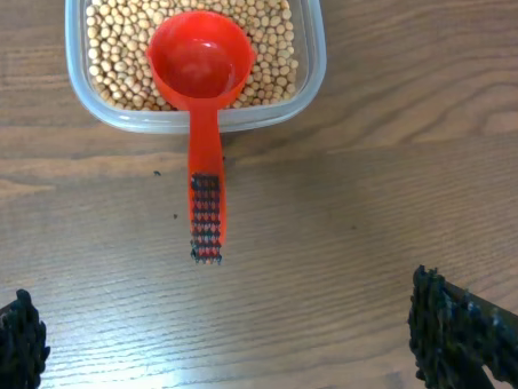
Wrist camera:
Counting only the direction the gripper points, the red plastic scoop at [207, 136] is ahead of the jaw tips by 13.6cm.
